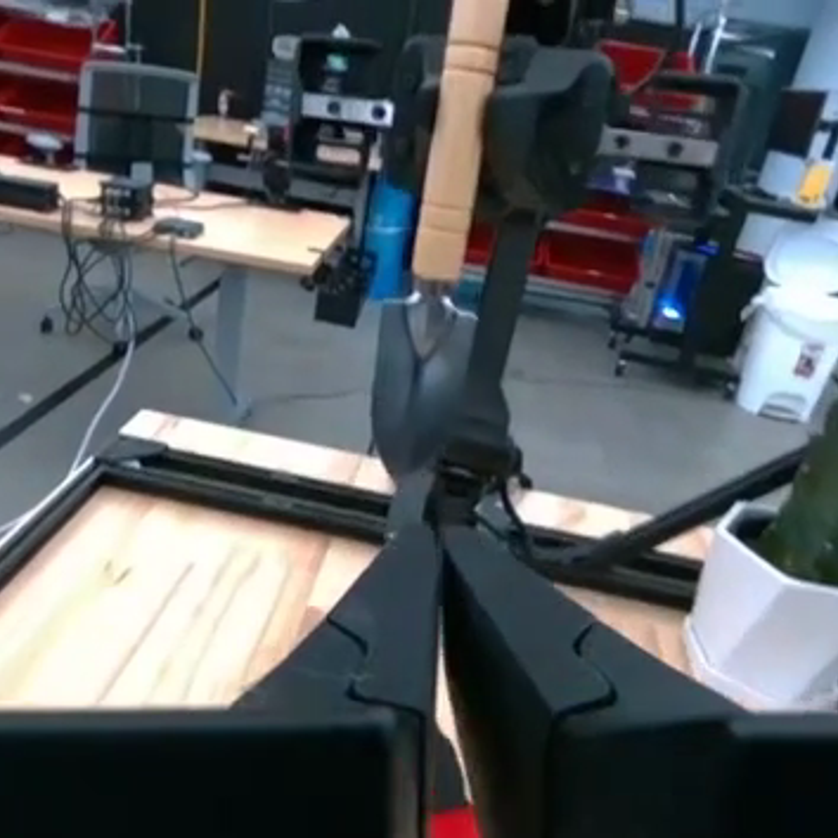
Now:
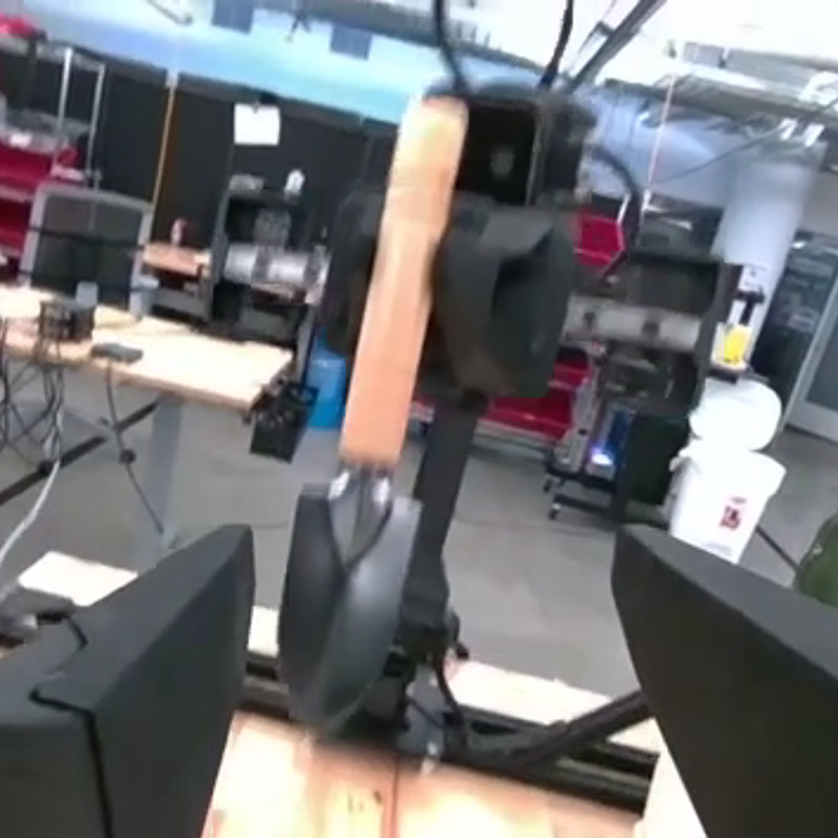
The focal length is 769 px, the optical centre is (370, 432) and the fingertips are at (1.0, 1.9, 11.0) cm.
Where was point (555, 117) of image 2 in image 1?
out of view
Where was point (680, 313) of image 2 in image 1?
[701, 135]
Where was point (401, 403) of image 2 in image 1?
[461, 237]
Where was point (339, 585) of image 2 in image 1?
[417, 370]
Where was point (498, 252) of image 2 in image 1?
[541, 88]
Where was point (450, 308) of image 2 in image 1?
[499, 142]
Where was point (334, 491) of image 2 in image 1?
[410, 300]
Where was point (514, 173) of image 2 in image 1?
[557, 7]
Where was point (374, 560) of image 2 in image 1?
[443, 354]
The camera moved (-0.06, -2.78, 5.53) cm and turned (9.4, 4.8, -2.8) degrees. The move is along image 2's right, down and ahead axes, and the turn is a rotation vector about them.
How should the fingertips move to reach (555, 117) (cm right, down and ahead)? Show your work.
Same point in image 1: out of view, so can't triangulate
Estimated depth ≈ 28.3 cm
Right of the camera = (x − centre x) × depth / focal length = (555 − 370) × 28.3 / 769 = 6.8 cm
Down from the camera = (y − centre y) × depth / focal length = (117 − 432) × 28.3 / 769 = -11.6 cm
From the fingertips = (right, down, depth) − fingertips = (6.8, -11.6, 28.3) − (1.0, 1.9, 11.0) = (5.8, -13.5, 17.3) cm
Between the fingers? no
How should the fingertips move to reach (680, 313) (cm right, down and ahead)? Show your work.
Same point in image 1: (701, 135)
Lens distortion: small
Corrected for the turn = (701, 135) rotated by (-9.4, -4.8, 2.8) degrees = (624, 293)
Parallax in x = 624 − 680 = -56 px
Pixels from centre = 624 − 370 = 254 px
Depth = (focal length × move right − pixels from centre × move ahead) / parallax = (769 × (-0.06) − 254 × 5.53) / (-56) = (-46.14 − 1404.62) / (-56) = -1450.76 / (-56) = 25.9 cm
Right of the camera = (x − centre x) × depth / focal length = (680 − 370) × 25.9 / 769 = 10.4 cm
Down from the camera = (y − centre y) × depth / focal length = (313 − 432) × 25.9 / 769 = -4.0 cm
From the fingertips = (right, down, depth) − fingertips = (10.4, -4.0, 25.9) − (1.0, 1.9, 11.0) = (9.4, -5.9, 14.9) cm
Between the fingers? no
